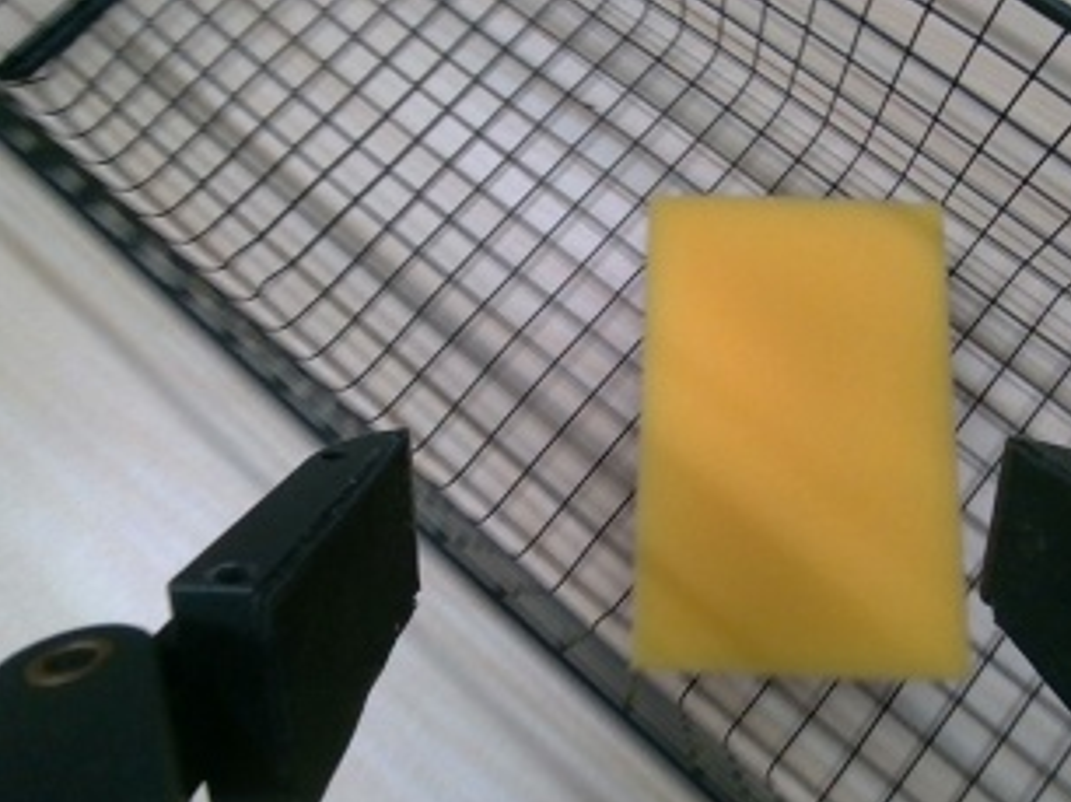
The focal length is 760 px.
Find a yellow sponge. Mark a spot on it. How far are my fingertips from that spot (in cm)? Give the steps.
Where the fingertips would meet: pixel (685, 460), depth: about 11.2 cm
Yellow sponge: pixel (799, 534), depth: about 15.8 cm
Forward = object depth - fingertip depth = 15.8 - 11.2 = 4.6 cm
Right of the fingertips: about 2.7 cm
Down from the fingertips: about 1.8 cm
Total distance = sqrt(forward^2 + right^2 + down^2) = sqrt(4.6^2 + 2.7^2 + 1.8^2) = 5.6 cm
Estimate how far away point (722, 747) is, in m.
0.18
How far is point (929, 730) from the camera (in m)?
0.18
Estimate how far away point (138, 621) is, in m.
0.20
